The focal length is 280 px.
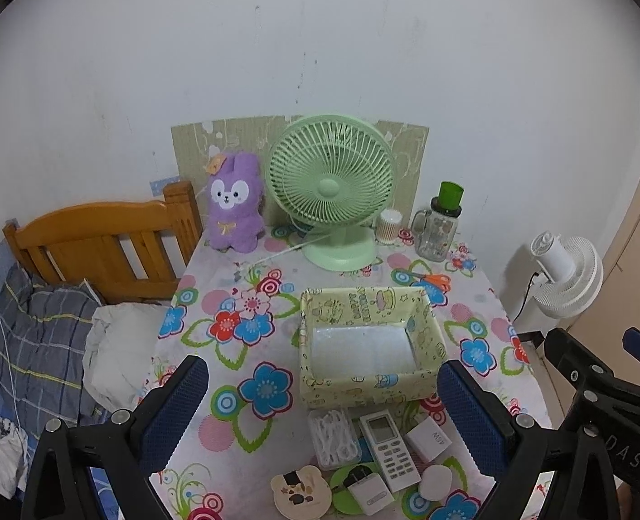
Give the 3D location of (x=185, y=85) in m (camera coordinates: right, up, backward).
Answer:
(-0.292, 0.389, -0.471)

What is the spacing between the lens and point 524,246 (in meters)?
0.796

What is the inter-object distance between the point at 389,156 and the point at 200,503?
0.575 meters

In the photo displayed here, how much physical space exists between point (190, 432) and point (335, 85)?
26.93 inches

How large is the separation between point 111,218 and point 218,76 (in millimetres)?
484

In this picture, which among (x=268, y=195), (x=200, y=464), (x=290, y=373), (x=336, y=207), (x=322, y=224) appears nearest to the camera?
(x=200, y=464)

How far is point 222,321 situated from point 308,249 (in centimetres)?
25.4

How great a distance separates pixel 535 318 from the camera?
3.609 ft

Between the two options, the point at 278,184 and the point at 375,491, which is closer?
the point at 375,491

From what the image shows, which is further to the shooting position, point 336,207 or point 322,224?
point 322,224

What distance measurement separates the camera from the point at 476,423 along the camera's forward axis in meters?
0.071

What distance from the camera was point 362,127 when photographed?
1.234 feet

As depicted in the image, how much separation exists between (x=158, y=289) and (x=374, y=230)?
694 millimetres

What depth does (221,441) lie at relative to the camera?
314mm

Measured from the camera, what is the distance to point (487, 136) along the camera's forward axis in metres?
0.566

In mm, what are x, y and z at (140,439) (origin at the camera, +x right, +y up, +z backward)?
(-52, -50, -55)

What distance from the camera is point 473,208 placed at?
706 millimetres

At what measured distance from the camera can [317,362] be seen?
416 mm

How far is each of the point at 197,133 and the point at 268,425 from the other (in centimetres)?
60.5

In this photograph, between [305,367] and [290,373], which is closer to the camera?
[305,367]

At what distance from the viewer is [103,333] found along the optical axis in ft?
1.811

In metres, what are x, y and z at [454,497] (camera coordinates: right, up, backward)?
(0.188, -0.324, -0.244)

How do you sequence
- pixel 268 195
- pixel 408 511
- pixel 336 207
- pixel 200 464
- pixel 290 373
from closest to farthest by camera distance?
pixel 408 511, pixel 200 464, pixel 290 373, pixel 336 207, pixel 268 195
